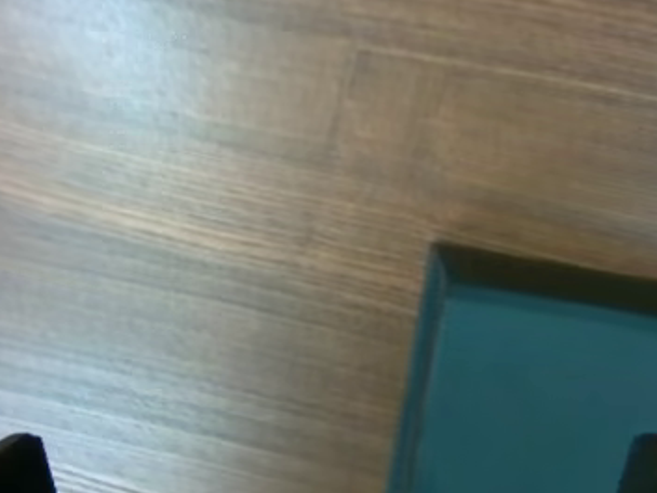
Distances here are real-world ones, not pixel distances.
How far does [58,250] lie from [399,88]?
168 millimetres

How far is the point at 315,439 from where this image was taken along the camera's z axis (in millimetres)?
275

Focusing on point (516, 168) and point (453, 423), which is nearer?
point (453, 423)

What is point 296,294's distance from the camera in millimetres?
265

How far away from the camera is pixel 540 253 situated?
0.249 m

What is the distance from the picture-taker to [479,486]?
188 mm

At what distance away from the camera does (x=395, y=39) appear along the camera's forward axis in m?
0.243

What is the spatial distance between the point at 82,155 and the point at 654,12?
24.2cm

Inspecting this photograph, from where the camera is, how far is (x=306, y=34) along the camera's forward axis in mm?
247

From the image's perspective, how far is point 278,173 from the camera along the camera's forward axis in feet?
0.846

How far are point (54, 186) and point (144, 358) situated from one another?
0.285 ft

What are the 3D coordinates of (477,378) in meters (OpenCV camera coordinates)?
(0.045, 0.040, 0.182)

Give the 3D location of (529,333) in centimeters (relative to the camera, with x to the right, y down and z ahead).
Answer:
(6.0, 2.6, 17.7)

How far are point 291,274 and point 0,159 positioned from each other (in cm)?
14.1

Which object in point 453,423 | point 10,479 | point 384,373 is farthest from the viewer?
point 384,373

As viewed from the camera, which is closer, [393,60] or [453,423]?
[453,423]

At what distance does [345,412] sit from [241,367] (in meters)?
0.051

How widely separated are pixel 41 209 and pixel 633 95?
0.840 ft

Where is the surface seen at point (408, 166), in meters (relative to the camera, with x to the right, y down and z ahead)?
(0.033, -0.033, 0.251)

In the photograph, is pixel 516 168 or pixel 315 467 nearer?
pixel 516 168

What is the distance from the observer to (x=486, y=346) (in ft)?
0.590

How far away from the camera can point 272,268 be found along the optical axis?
0.265 metres

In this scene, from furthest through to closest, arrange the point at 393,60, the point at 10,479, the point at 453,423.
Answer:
the point at 393,60
the point at 453,423
the point at 10,479
